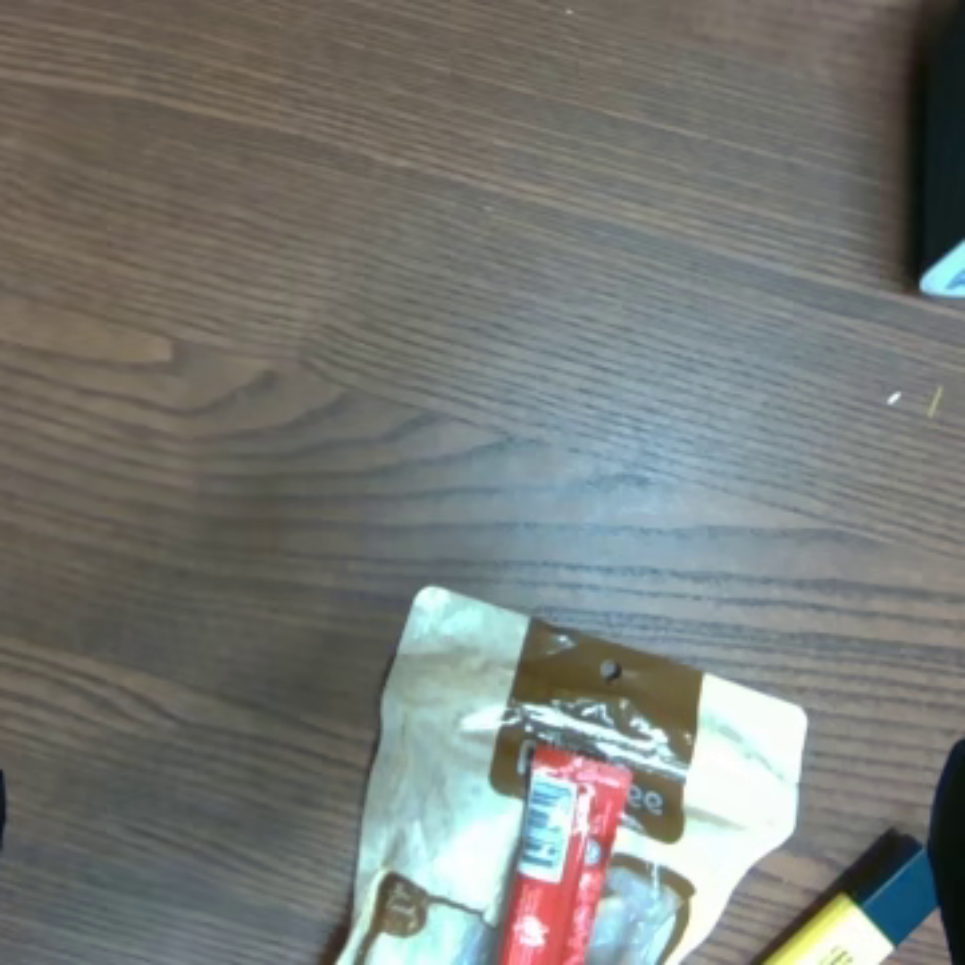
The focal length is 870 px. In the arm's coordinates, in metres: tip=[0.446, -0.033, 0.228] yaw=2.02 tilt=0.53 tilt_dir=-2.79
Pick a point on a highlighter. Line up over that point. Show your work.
Highlighter: at (869, 915)
Going straight down, the gripper lands at: (417, 619)
Offset right in the picture ≈ 0.165 m
Offset up in the picture ≈ -0.104 m
Picture right, in the arm's axes = (cos(yaw), sin(yaw)) = (cos(2.02), sin(2.02)) = (-0.434, 0.901)
Picture up, in the arm's axes = (-sin(yaw), cos(yaw)) = (-0.901, -0.434)
Move = offset right × picture right + offset up × picture up = 0.165 × (-0.434, 0.901) + (-0.104) × (-0.901, -0.434) = (0.022, 0.194) m
New position = tip + move = (0.446, -0.033) + (0.022, 0.194) = (0.468, 0.161) m
Length of the move = √(0.022² + 0.194²) = 0.195 m
Already lined up (within 0.02 m)? 0.195 ≥ 0.02, so no
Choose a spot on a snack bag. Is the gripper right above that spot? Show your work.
Snack bag: at (507, 684)
Going straight down, the gripper lands at: (417, 619)
Offset right in the picture ≈ 0.033 m
Offset up in the picture ≈ -0.023 m
Picture right, in the arm's axes = (cos(yaw), sin(yaw)) = (cos(2.02), sin(2.02)) = (-0.434, 0.901)
Picture up, in the arm's axes = (-sin(yaw), cos(yaw)) = (-0.901, -0.434)
Move = offset right × picture right + offset up × picture up = 0.033 × (-0.434, 0.901) + (-0.023) × (-0.901, -0.434) = (0.006, 0.040) m
New position = tip + move = (0.446, -0.033) + (0.006, 0.040) = (0.452, 0.007) m
Length of the move = √(0.006² + 0.040²) = 0.040 m
Lined up (within 0.02 m)? 0.040 ≥ 0.02, so no
